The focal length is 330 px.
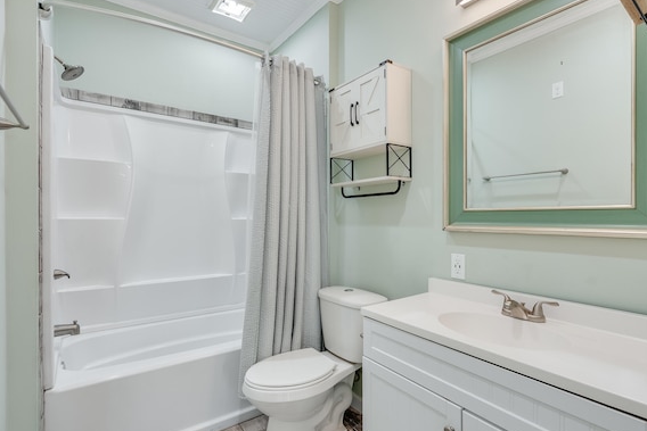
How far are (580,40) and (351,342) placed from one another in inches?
61.8

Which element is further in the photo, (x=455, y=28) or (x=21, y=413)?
(x=455, y=28)

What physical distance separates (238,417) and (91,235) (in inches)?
59.3

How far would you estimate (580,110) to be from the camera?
1126 millimetres

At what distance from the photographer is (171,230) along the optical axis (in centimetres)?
246

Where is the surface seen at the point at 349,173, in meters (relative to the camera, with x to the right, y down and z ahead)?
(0.17, -0.27, 2.12)

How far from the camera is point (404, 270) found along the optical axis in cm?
172

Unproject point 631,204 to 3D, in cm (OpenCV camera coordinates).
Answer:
(93, -3, 99)

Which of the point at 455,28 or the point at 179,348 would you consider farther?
the point at 179,348

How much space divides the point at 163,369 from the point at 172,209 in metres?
1.23

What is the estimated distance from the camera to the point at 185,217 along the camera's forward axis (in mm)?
2522

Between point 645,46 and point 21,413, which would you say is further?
point 21,413

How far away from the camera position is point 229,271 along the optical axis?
2.69m

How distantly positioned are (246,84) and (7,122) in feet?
6.72

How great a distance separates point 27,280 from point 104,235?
1025mm

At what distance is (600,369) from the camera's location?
0.79 metres

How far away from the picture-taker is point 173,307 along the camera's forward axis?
2423mm

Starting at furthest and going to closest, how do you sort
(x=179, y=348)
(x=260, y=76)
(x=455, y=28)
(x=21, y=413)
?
(x=179, y=348) → (x=260, y=76) → (x=455, y=28) → (x=21, y=413)

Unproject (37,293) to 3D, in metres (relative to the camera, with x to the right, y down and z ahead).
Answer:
(-1.12, 0.31, 1.27)

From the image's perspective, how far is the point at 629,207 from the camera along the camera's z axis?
3.25ft

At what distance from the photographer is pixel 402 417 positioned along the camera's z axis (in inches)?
44.2

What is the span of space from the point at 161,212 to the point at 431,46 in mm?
2074

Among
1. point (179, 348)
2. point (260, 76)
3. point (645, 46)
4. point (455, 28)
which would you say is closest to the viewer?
point (645, 46)
